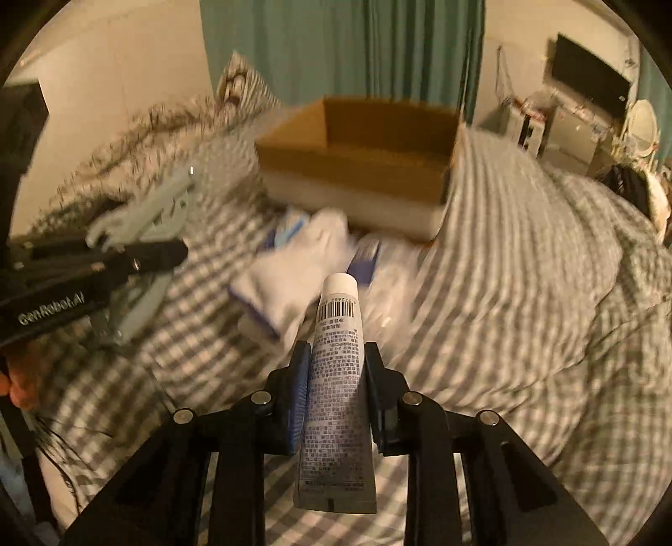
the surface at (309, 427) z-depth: 3.1 inches
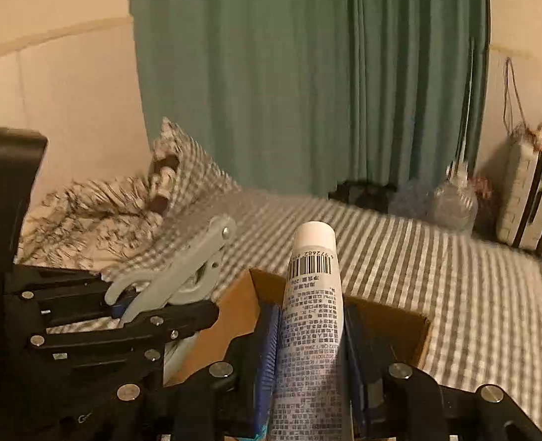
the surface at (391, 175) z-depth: 84.5 inches
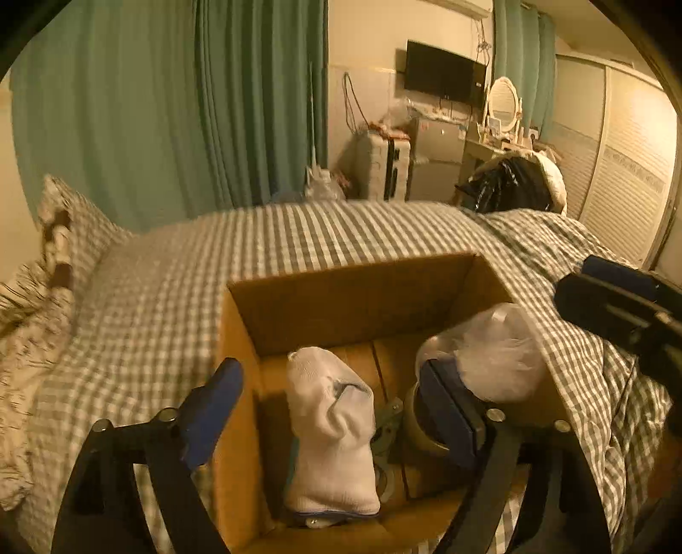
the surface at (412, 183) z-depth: 64.1 inches
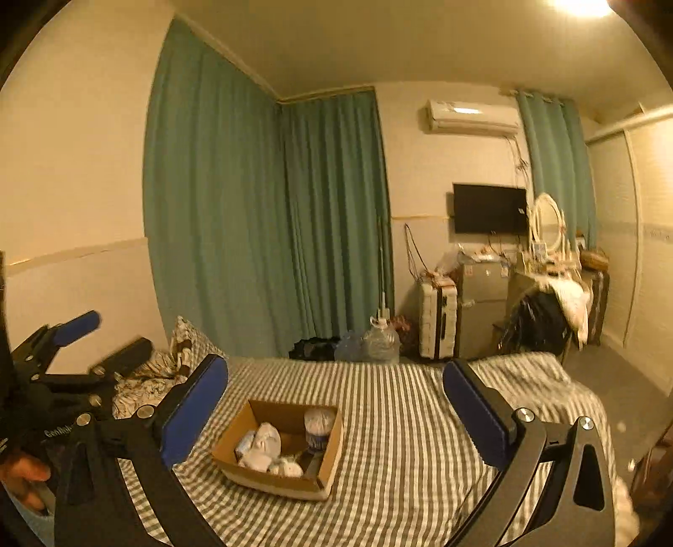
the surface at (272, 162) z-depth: 80.1 inches
